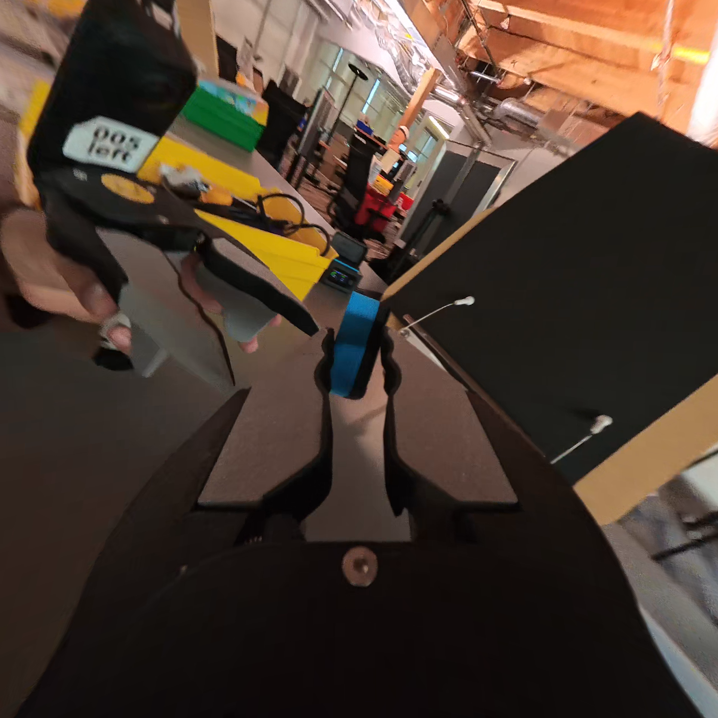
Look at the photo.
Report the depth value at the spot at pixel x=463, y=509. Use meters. 0.063
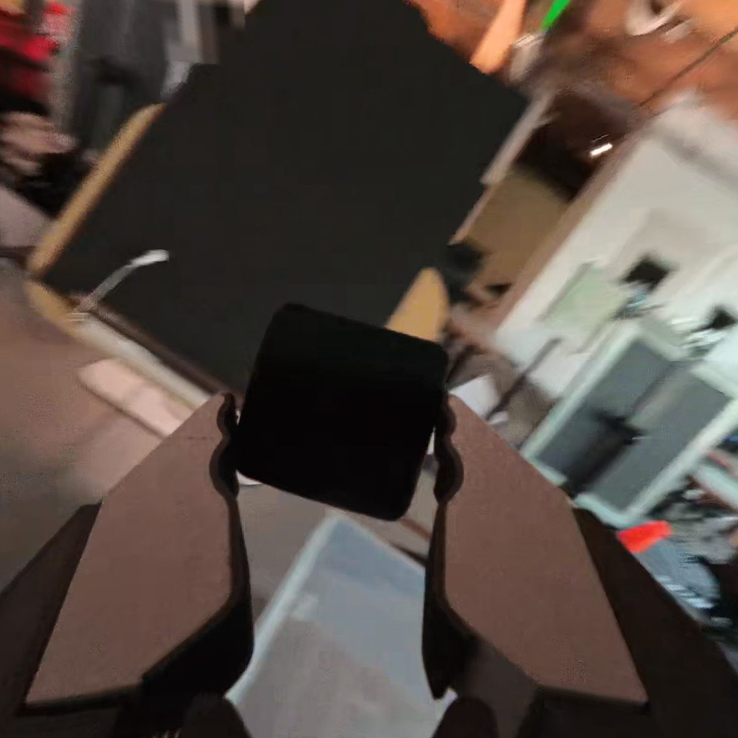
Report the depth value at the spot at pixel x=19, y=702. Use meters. 0.052
